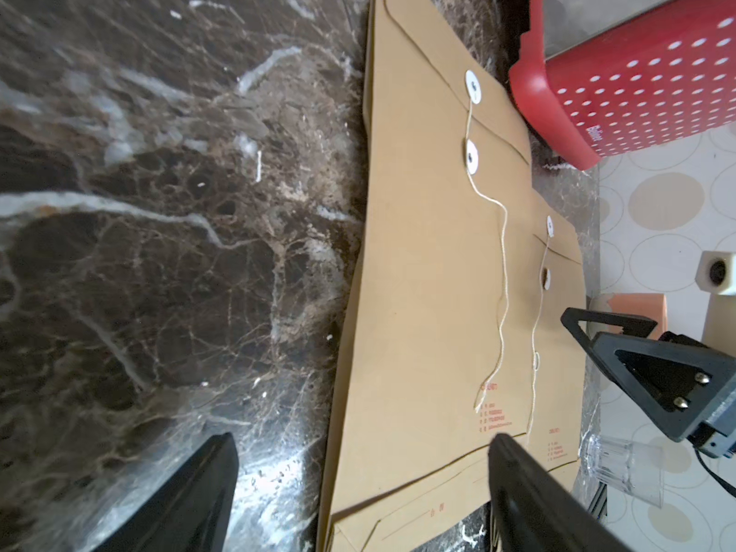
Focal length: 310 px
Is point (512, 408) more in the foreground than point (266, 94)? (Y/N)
N

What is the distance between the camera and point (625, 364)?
It's 26.8 cm away.

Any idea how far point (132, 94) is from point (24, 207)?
Roughly 4.5 cm.

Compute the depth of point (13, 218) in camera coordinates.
Somewhere near 7.9 cm.

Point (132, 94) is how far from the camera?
9.8 cm.

